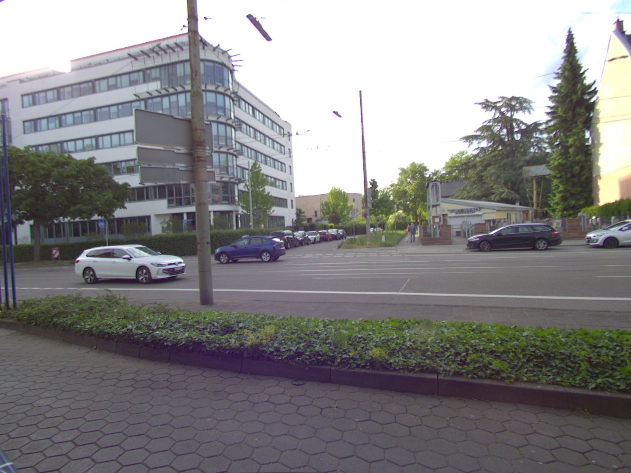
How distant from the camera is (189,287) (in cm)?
1318

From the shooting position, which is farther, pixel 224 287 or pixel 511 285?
pixel 224 287

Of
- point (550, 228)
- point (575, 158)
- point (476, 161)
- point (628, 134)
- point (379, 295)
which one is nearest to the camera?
point (379, 295)

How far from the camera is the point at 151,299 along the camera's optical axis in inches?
451

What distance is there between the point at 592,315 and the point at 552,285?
3.96 metres

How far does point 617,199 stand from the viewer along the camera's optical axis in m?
34.6

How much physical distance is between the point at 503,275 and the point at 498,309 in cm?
534

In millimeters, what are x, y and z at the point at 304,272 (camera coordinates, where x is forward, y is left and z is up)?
(16200, 467, -1449)

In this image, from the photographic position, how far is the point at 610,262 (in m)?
14.5

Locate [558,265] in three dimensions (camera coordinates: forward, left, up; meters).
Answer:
(14.60, -8.52, -0.98)

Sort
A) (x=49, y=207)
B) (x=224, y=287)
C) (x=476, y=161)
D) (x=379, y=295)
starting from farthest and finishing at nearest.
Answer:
1. (x=476, y=161)
2. (x=49, y=207)
3. (x=224, y=287)
4. (x=379, y=295)

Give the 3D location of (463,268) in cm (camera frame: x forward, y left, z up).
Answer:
(1505, -544, -115)

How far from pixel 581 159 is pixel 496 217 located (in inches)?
350

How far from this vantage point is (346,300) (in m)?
9.87

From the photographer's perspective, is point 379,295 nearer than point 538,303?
No

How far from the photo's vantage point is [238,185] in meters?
44.0

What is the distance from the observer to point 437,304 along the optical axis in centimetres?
909

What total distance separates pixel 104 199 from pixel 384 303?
27.1m

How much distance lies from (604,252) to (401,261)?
9.17 metres

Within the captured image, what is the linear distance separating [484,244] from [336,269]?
458 inches

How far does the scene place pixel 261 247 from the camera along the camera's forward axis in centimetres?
2192

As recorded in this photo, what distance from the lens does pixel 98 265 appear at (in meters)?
15.2

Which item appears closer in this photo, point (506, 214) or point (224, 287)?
point (224, 287)
